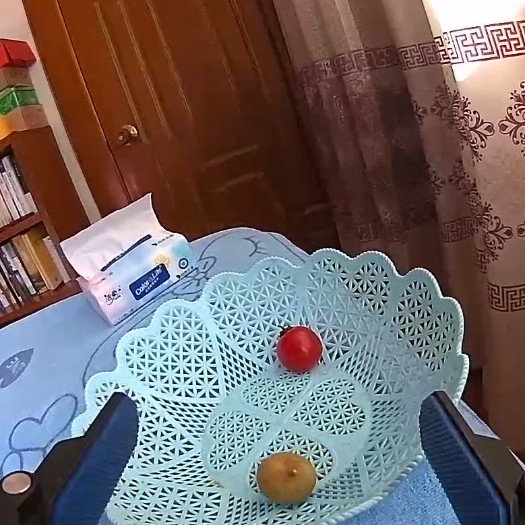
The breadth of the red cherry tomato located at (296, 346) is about 29 millimeters.
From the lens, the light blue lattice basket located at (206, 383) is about 278 millimeters away.
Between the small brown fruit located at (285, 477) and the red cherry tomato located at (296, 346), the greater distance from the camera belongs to the red cherry tomato.
